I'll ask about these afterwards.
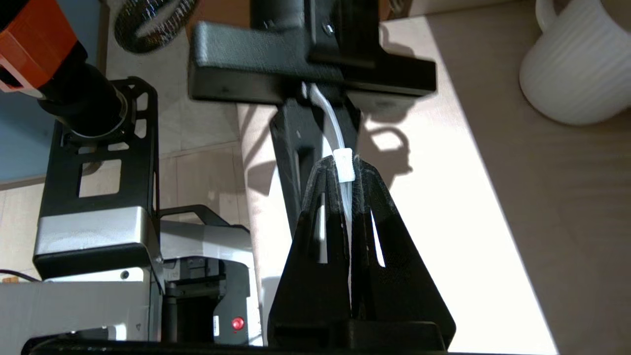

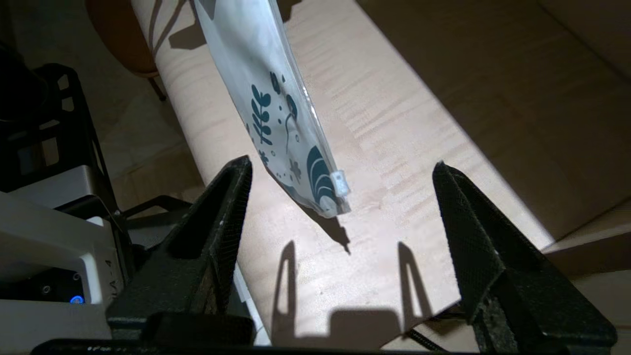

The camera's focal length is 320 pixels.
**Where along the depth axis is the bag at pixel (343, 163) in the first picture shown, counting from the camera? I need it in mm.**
117 millimeters

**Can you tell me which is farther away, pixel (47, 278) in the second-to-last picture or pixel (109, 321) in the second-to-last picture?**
pixel (47, 278) in the second-to-last picture

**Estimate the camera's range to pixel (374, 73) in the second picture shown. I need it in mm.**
295 millimeters

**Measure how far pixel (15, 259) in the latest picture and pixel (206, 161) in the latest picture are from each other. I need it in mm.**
233 millimeters

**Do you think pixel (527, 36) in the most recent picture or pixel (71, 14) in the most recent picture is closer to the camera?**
pixel (527, 36) in the most recent picture

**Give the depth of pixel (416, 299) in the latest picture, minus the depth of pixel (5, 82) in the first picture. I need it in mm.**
-128 millimeters

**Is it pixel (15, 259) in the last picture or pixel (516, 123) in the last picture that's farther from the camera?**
pixel (15, 259) in the last picture

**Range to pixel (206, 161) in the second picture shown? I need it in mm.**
279 millimeters

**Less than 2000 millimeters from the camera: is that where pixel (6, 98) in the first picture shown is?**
yes

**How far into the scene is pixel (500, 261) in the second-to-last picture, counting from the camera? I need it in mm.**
253 millimeters

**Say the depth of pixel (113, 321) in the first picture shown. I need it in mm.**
348 millimeters

